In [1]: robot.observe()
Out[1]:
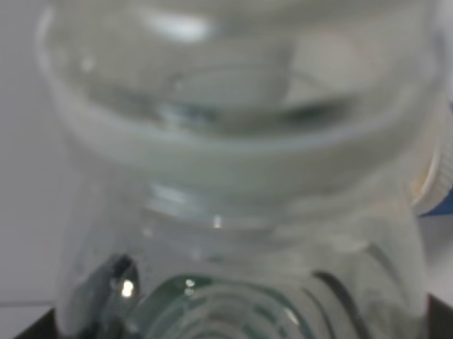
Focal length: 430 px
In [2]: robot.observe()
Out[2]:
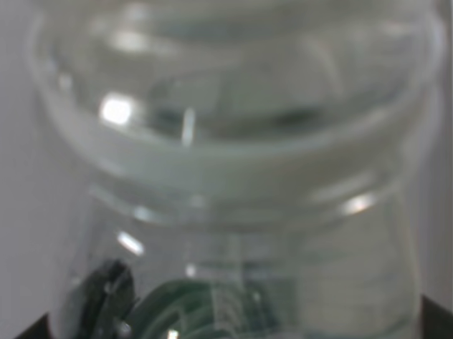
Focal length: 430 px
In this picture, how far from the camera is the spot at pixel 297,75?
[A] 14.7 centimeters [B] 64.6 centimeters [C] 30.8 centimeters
[C]
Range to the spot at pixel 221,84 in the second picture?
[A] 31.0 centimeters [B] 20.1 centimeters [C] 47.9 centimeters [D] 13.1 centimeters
[A]
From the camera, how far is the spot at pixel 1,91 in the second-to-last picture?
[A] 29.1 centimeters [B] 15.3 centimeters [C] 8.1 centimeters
[A]
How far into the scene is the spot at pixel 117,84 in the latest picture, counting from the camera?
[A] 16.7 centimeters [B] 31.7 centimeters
[B]
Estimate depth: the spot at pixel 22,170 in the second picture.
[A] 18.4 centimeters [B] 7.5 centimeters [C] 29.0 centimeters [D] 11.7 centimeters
[C]
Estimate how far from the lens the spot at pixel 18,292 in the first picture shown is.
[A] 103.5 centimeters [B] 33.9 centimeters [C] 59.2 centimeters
[B]
